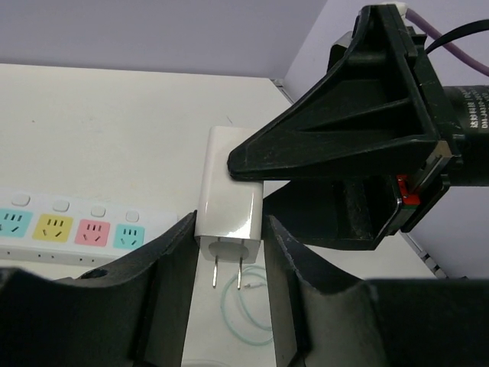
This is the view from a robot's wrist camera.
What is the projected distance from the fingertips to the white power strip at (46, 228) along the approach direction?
I'd say 9.2 centimeters.
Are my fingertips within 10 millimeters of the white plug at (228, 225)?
No.
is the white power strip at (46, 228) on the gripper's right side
No.
